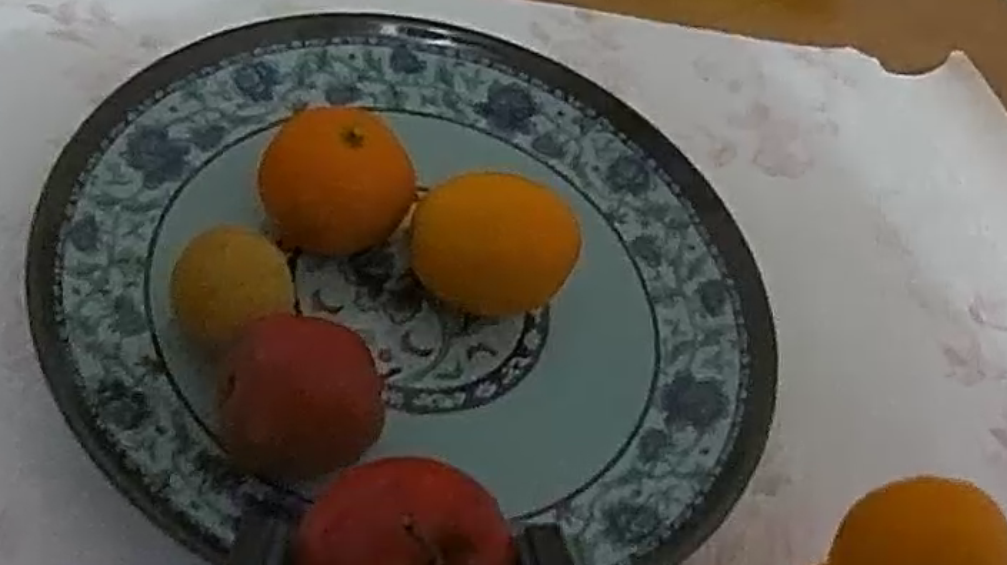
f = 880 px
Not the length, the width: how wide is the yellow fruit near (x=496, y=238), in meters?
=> 0.038 meters.
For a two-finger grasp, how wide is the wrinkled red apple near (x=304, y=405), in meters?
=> 0.030 meters.
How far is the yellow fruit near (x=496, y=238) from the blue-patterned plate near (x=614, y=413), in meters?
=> 0.049 meters.
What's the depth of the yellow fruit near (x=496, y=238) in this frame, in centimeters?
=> 18.6 centimeters.
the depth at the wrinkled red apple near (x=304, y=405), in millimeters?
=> 154 millimeters.
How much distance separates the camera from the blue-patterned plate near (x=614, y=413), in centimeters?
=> 19.5 centimeters.
